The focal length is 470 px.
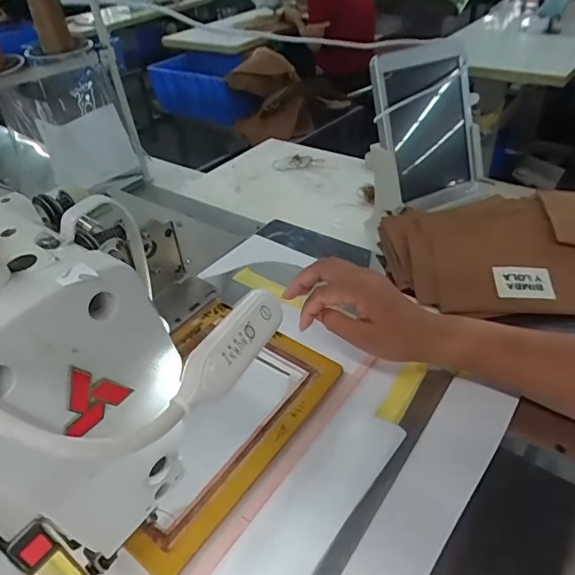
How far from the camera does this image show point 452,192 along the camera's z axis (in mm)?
662

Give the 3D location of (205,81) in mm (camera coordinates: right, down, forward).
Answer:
(-349, -875, 1973)

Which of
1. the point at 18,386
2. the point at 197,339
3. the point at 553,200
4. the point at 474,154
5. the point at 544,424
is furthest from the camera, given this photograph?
the point at 474,154

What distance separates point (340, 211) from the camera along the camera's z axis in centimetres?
75.5

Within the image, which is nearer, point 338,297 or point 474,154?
point 338,297

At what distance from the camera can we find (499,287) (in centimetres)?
51.9

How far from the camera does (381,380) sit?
18.17 inches

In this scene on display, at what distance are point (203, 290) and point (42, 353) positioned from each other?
34.3cm

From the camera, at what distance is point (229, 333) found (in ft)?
0.870

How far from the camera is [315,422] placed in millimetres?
419

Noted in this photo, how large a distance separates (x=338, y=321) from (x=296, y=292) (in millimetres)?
58

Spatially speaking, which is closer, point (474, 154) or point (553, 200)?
point (553, 200)

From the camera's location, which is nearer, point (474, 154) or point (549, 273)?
point (549, 273)

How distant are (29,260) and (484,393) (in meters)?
0.401

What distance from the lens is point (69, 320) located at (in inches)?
7.80

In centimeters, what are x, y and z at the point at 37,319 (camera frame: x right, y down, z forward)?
(-9.9, 1.3, 18.6)

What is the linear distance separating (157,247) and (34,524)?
324mm

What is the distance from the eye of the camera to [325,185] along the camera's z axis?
81.8 cm

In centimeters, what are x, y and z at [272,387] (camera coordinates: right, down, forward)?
(-1.5, 9.8, 46.3)

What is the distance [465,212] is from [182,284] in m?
0.368

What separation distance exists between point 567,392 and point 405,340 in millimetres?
136

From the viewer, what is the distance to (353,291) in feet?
1.392

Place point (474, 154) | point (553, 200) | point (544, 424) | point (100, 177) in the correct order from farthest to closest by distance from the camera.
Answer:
point (100, 177) → point (474, 154) → point (553, 200) → point (544, 424)
